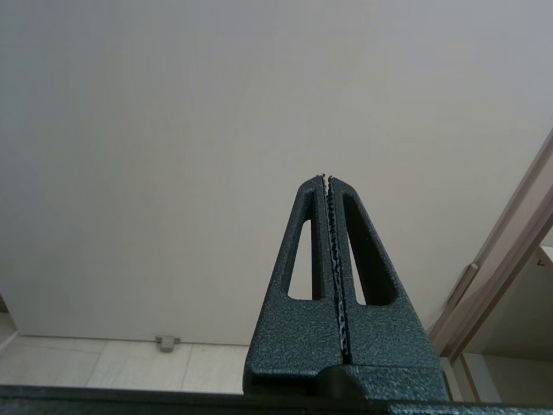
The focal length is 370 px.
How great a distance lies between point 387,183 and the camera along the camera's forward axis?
57.4cm

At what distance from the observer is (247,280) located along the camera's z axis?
0.70m

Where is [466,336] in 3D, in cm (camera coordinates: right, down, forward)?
(42.2, 28.6, 79.3)

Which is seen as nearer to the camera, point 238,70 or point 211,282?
point 238,70

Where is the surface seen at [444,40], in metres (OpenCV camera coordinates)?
(0.208, -0.207, 0.445)

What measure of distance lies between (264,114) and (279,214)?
173mm

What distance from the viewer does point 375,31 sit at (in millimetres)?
439

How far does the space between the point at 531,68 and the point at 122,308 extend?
2.599 ft

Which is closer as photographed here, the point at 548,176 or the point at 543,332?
the point at 548,176

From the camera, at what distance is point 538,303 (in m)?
0.69

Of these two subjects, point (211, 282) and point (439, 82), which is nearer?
point (439, 82)

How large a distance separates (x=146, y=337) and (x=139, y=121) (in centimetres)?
50.9

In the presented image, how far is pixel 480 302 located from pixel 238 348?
531mm

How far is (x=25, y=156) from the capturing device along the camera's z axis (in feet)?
1.72

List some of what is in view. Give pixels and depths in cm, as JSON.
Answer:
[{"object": "tiled floor", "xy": [64, 363], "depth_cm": 77.3}, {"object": "small door stop", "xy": [166, 344], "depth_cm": 79.7}]

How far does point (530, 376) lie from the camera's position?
2.563ft

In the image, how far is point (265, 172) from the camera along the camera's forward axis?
556 millimetres

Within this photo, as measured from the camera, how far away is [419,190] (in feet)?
1.91
